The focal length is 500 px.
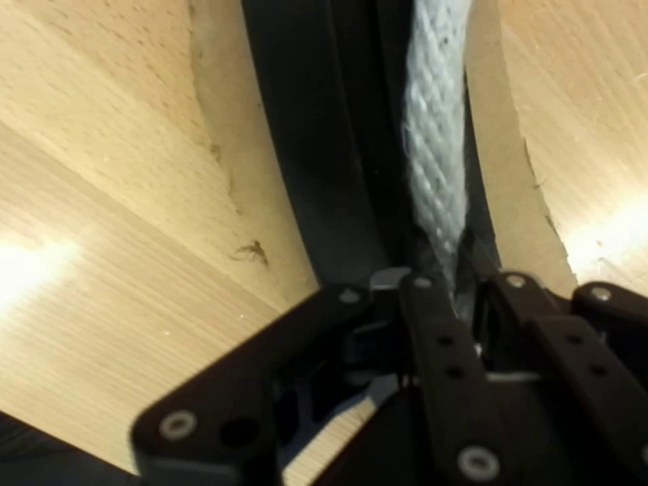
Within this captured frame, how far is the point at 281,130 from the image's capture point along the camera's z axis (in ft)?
0.477

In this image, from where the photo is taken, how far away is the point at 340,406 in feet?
0.386

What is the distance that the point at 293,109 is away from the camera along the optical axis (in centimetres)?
14.4

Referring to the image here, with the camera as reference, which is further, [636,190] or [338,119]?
[636,190]

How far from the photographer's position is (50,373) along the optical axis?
25.3cm

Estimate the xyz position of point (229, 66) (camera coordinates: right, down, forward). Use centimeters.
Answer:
(-2.8, -5.2, 14.8)

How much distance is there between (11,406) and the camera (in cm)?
25.7

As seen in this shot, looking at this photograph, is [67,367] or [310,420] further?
[67,367]

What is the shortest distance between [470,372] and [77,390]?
23.3 centimetres

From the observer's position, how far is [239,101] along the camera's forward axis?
0.151 m

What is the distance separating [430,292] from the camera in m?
0.121

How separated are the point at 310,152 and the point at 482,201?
0.058 metres

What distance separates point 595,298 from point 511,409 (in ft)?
0.152

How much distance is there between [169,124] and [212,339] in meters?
0.107

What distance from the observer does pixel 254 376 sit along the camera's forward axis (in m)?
0.093

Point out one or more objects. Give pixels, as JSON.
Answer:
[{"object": "rope", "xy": [437, 121]}]

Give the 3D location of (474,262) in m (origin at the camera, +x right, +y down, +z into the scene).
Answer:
(0.044, 0.006, 0.142)
